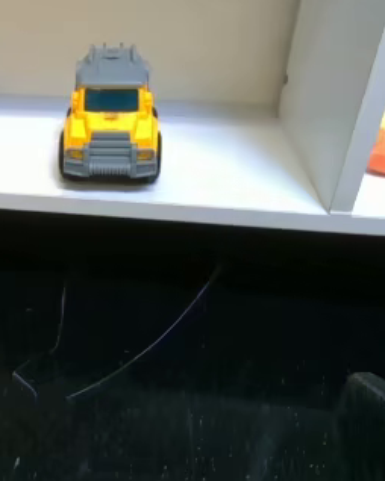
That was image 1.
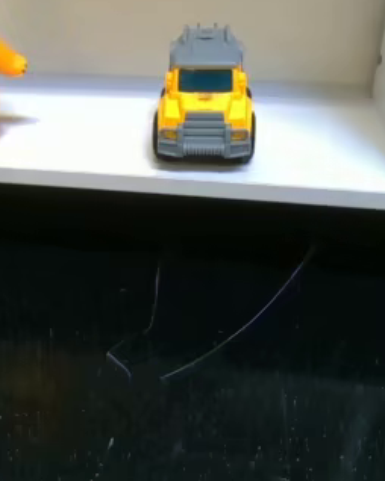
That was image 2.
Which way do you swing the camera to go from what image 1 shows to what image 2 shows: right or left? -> Left
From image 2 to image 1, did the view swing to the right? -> Yes
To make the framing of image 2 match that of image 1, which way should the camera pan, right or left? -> Right
